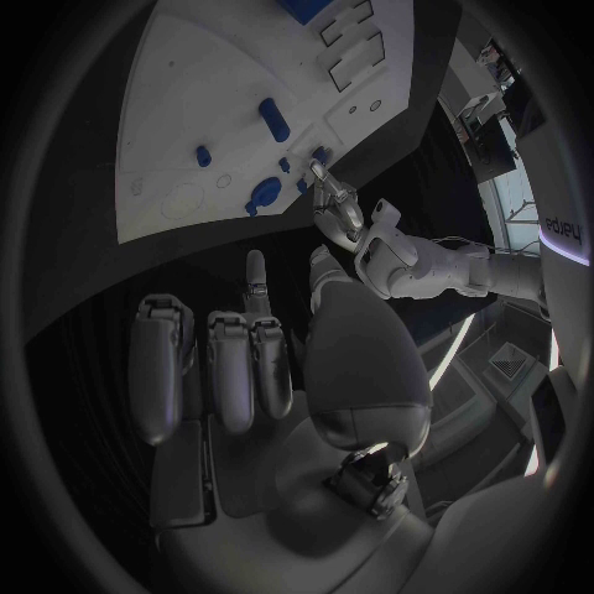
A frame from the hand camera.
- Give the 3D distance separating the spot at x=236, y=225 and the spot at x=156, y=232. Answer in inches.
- around 7.7 in
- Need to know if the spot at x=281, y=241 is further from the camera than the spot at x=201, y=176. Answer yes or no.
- yes
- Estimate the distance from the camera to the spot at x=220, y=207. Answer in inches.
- around 9.9 in
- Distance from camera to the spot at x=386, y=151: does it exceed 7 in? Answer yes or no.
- yes
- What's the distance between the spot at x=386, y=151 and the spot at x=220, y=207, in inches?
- around 19.8 in
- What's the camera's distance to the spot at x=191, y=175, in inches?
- around 6.1 in
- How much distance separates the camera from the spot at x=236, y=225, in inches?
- around 14.2 in
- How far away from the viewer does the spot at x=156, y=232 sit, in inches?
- around 7.4 in
